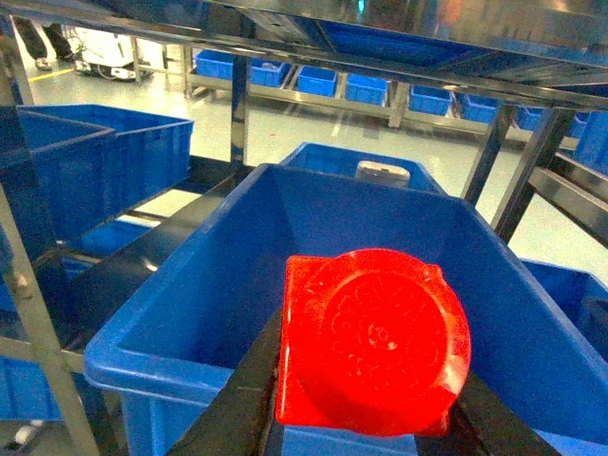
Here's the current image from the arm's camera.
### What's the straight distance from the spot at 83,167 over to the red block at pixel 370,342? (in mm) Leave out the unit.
691

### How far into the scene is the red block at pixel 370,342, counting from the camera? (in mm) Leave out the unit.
64

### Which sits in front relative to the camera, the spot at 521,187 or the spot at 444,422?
spot at 444,422

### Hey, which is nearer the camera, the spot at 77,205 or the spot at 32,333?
spot at 32,333

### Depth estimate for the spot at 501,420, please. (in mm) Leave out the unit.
63

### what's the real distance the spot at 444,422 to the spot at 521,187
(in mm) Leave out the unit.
1050

